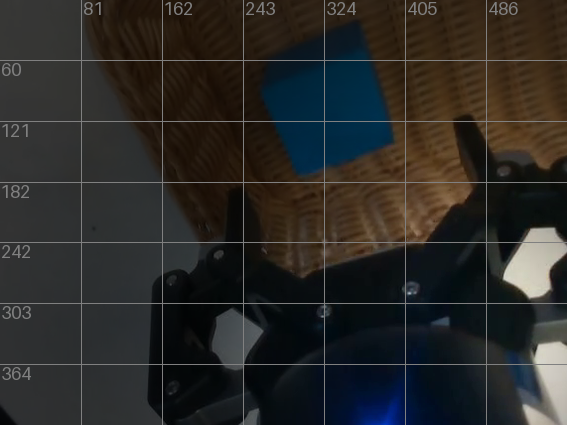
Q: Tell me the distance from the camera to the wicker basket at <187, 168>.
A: Around 30.9cm.
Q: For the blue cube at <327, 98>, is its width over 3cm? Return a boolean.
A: True
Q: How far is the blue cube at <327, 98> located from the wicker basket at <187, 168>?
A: Around 8.3cm.
